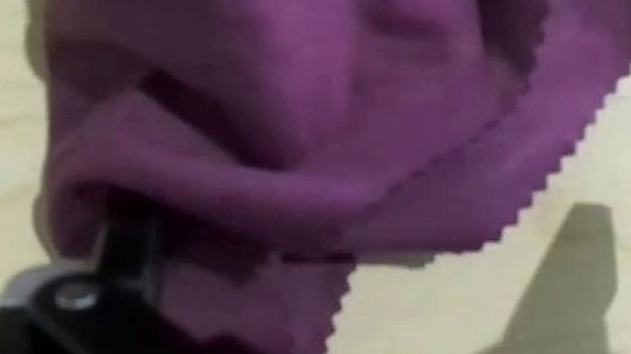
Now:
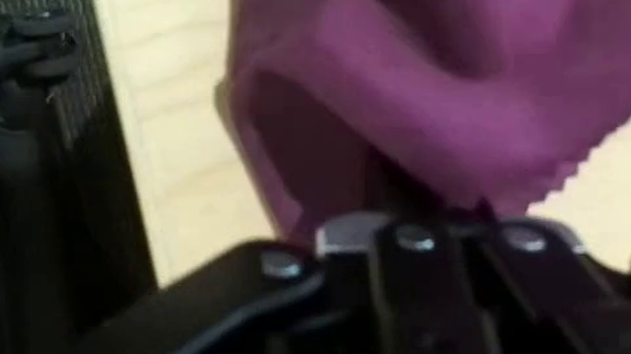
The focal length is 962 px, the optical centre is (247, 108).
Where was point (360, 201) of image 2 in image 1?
moved
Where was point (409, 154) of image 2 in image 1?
moved
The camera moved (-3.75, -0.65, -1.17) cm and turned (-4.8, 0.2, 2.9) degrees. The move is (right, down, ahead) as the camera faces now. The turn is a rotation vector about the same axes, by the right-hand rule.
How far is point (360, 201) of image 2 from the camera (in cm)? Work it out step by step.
Match in image 1: it moved, so can't triangulate
Estimated depth ≈ 15.8 cm
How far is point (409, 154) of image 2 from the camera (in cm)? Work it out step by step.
Match in image 1: it moved, so can't triangulate
Estimated depth ≈ 14.3 cm
